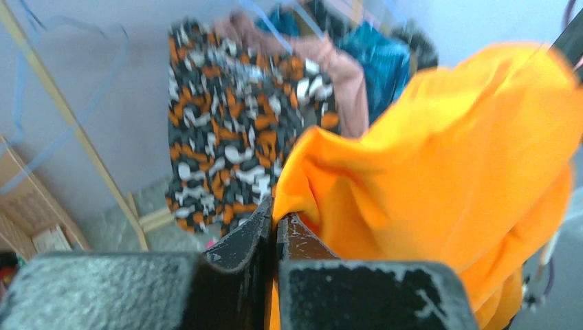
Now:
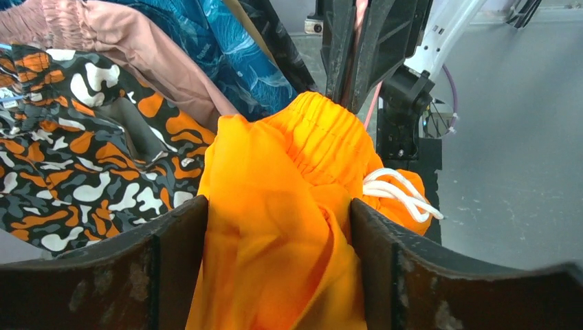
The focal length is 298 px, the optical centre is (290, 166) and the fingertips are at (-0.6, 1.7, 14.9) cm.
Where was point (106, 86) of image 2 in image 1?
[314, 99]
